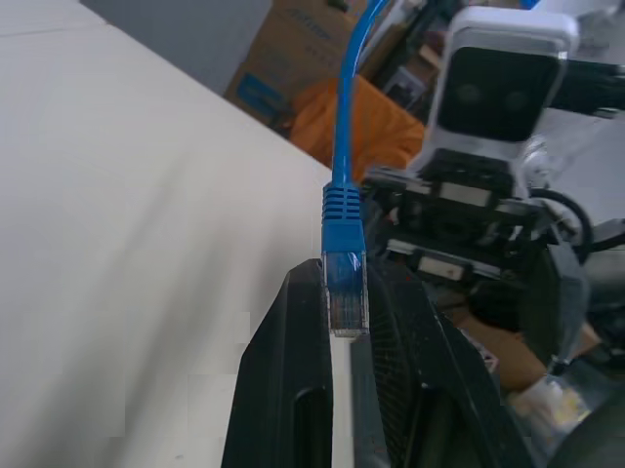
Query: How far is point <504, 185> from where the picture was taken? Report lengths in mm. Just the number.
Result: 151
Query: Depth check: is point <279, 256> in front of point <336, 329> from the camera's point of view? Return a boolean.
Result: False
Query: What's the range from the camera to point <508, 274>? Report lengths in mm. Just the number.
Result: 159
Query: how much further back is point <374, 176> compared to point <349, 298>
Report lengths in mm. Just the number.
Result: 80
